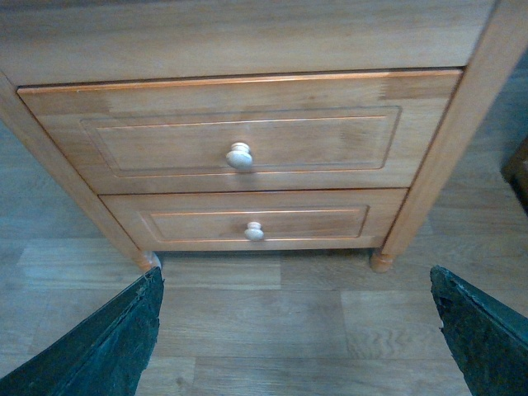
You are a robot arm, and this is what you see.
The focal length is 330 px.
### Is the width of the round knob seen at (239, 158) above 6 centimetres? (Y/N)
N

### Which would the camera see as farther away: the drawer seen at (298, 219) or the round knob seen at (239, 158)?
the drawer

